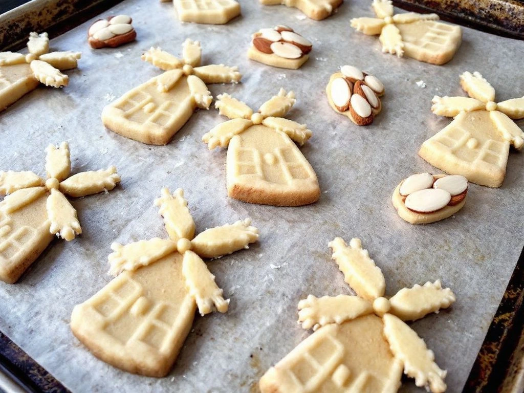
the windmill sail arm at (331, 310) width (real):
0.012 meters
the almond-topped cookie at (430, 197) measured width:
0.026 meters
required jaw opening for the whole blanched almond at (428, 200):
0.012 meters
the windmill sail arm at (331, 310) distance from the almond-topped cookie at (430, 197):
0.086 meters
